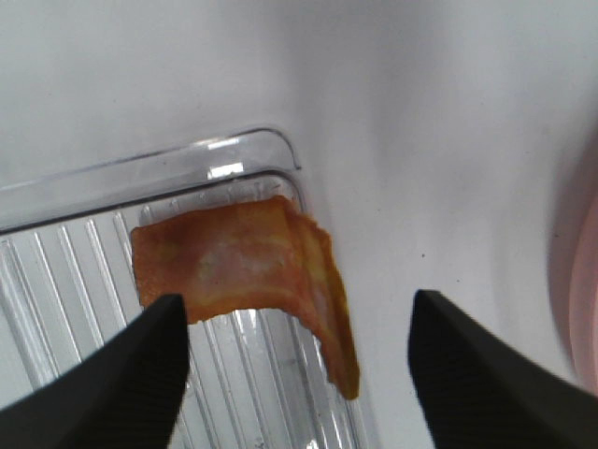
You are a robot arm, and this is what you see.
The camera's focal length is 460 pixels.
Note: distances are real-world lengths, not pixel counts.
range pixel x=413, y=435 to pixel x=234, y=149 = 145 millimetres
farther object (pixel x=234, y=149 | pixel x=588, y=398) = Pixel x=234, y=149
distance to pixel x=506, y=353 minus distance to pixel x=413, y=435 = -115 millimetres
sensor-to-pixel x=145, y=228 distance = 174 millimetres
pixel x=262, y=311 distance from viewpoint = 187 millimetres
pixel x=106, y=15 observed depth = 166 millimetres
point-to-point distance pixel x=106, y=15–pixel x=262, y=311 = 125 millimetres
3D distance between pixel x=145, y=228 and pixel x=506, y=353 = 131 millimetres
